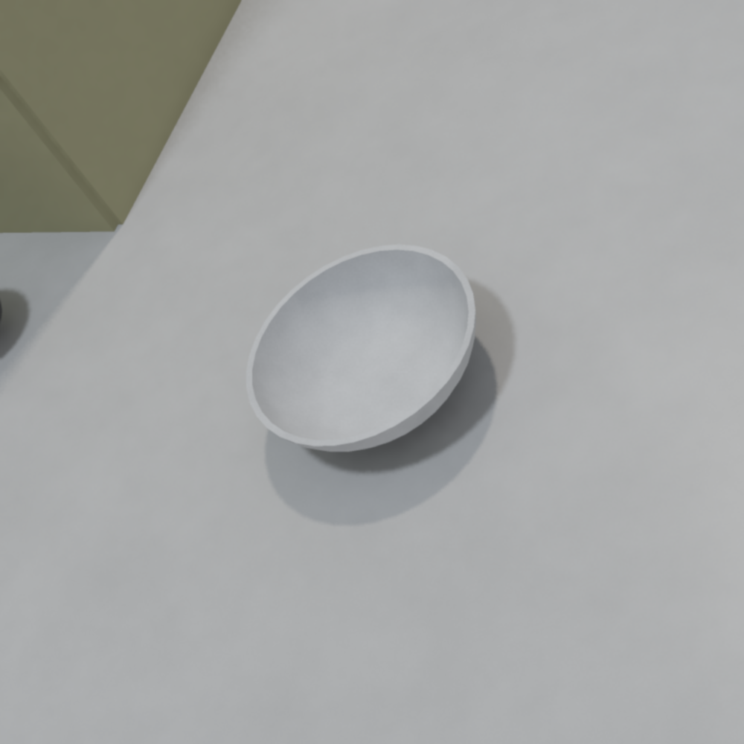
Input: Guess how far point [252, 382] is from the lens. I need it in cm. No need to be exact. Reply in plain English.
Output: The distance from the camera to point [252, 382] is 72 cm.
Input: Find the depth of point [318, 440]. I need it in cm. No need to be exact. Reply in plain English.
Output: Point [318, 440] has a depth from the camera of 68 cm.
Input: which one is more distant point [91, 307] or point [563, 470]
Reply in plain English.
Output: From the camera's viewpoint, the farther of point [91, 307] and point [563, 470] is point [91, 307].
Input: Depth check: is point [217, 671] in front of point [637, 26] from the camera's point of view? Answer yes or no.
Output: yes
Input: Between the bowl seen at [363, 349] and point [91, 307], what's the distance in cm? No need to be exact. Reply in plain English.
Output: The straight-line distance between the bowl seen at [363, 349] and point [91, 307] is 18 cm.
